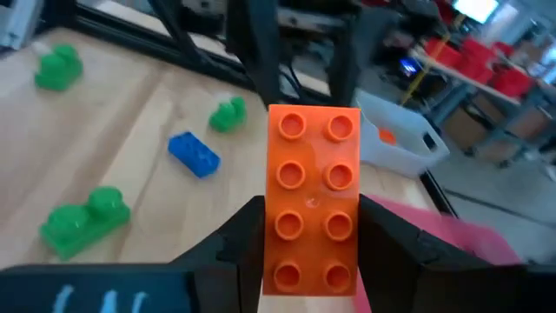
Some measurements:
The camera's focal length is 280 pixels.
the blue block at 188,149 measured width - 1.3 in.
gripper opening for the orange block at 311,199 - 1.2 in.
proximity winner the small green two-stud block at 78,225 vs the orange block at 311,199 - The orange block.
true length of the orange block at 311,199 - 2.5 in.
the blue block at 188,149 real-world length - 2.6 in.
